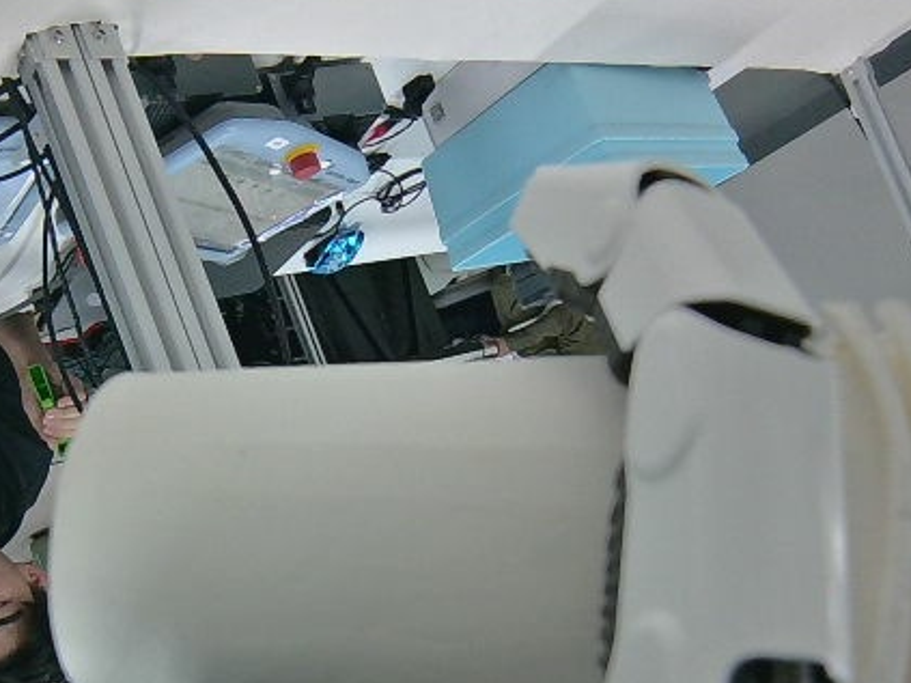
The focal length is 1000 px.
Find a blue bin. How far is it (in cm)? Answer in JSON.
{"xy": [576, 113], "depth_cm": 97.9}
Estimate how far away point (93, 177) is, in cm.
62.4
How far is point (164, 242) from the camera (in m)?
0.63
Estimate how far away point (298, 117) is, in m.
0.92
